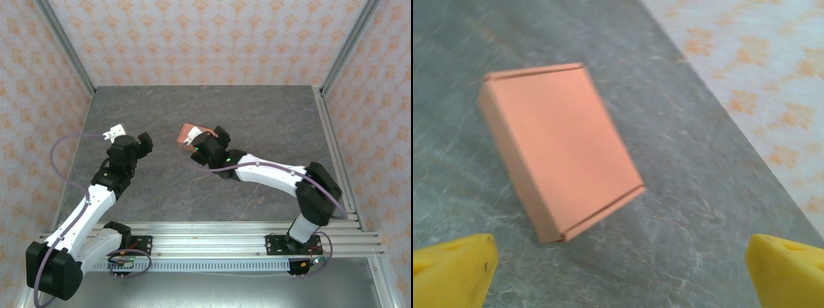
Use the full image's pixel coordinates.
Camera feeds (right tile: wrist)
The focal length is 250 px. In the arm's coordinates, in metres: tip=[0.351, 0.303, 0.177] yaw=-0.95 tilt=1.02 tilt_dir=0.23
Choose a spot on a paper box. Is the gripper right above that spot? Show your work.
Paper box: pixel (557, 147)
Going straight down, the gripper lands at: (524, 261)
Gap right in the image ≈ 0.004 m
Gap up in the image ≈ 0.091 m
Image right, in the arm's axes = (cos(yaw), sin(yaw)) = (cos(-0.95), sin(-0.95)) = (0.582, -0.813)
Image up, in the arm's axes = (-sin(yaw), cos(yaw)) = (0.813, 0.582)
Move = gap right × image right + gap up × image up = 0.004 × (0.582, -0.813) + 0.091 × (0.813, 0.582) = (0.076, 0.050) m
Target = tip + move = (0.351, 0.303) + (0.076, 0.050) = (0.427, 0.353) m
Length of the move = √(0.076² + 0.050²) = 0.091 m
Lined up (within 0.02 m)? 0.091 ≥ 0.02, so no
